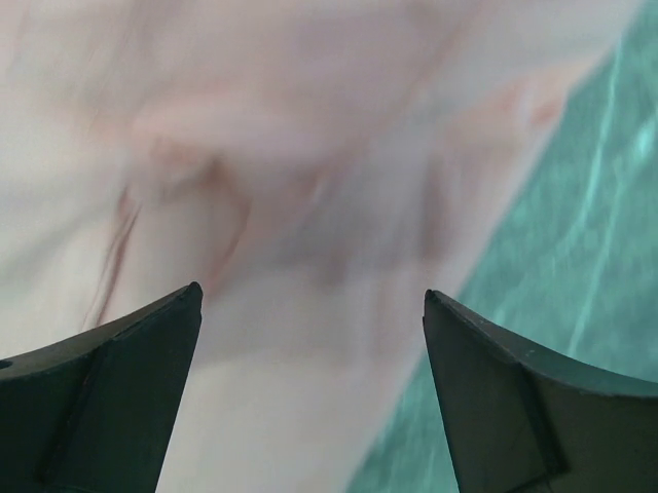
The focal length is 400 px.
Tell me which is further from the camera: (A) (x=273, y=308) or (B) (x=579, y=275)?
(B) (x=579, y=275)

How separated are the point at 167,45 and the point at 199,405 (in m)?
0.157

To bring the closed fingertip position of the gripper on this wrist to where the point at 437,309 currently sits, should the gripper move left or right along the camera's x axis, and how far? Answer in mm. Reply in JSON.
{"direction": "right", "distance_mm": 41}

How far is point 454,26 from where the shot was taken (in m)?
0.166

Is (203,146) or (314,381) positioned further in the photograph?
(314,381)

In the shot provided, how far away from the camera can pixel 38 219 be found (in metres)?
0.151

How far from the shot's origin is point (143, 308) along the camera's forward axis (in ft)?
0.387

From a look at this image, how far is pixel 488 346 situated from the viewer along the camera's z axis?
9.1 centimetres

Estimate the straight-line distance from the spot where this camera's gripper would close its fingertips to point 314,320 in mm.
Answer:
47

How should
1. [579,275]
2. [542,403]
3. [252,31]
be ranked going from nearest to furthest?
[542,403] → [252,31] → [579,275]

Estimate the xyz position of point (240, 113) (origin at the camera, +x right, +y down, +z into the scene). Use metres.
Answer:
(-0.034, -0.053, 0.157)

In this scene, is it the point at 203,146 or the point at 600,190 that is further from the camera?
the point at 600,190

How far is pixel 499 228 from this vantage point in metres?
0.202

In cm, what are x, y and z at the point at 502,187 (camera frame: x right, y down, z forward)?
(8.5, -3.0, 19.4)

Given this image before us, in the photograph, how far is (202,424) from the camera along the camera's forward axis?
197 mm

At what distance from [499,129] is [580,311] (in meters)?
0.125

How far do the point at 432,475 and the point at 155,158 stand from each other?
0.238 meters

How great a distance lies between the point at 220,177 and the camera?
16.2 cm

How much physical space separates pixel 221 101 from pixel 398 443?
204 mm

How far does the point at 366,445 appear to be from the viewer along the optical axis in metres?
0.226

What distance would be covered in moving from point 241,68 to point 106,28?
4.7 centimetres

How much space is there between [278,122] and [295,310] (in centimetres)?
8.4

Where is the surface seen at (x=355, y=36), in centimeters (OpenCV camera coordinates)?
(1.1, -8.4, 15.8)

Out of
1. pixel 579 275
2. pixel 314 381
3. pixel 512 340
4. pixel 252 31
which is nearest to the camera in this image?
pixel 512 340

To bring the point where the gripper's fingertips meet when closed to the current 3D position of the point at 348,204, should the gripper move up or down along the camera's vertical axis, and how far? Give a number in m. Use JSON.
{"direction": "up", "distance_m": 0.037}

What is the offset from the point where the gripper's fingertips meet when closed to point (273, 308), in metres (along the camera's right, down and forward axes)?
(-0.019, 0.010, 0.037)

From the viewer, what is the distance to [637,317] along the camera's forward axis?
0.247 m
